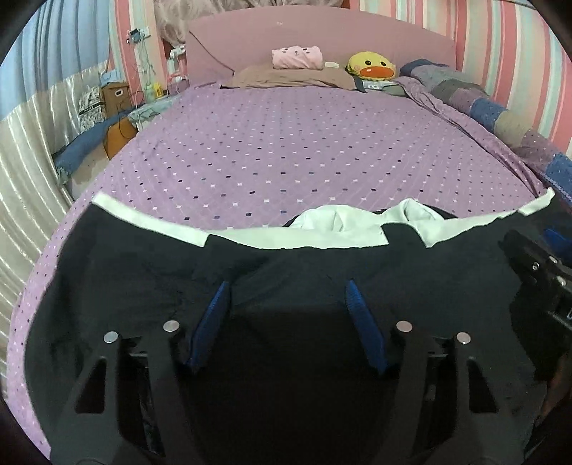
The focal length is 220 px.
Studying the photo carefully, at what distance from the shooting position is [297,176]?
0.381m

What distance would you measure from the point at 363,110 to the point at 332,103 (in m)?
0.117

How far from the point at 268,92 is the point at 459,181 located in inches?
32.69

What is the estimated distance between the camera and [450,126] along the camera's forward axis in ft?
2.153

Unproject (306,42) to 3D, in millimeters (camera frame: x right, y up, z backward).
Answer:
(129, 1160, -1006)

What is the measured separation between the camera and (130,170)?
44.6 centimetres

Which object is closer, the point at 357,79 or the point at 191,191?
the point at 191,191

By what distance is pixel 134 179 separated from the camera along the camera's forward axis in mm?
411

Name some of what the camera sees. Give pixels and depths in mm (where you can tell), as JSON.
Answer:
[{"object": "purple bed", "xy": [286, 143], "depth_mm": 475}, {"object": "brown pillow", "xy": [293, 77], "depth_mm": 968}, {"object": "patchwork quilt", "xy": [501, 118]}, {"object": "cardboard box", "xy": [114, 93]}, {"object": "white band", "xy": [286, 240]}, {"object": "large dark navy garment", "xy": [143, 272]}]

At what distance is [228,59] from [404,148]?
49.98 inches

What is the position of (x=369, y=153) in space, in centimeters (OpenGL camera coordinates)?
(18.5, 16.8, -44.4)

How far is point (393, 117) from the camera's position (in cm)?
65.0

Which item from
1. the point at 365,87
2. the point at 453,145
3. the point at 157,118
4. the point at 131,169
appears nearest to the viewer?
the point at 131,169

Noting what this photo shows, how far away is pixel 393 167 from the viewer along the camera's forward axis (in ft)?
1.342

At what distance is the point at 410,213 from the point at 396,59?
4.893 ft

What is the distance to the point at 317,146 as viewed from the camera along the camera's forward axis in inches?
18.19

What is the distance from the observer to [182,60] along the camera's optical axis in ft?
3.640

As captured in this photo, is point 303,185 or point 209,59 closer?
point 303,185
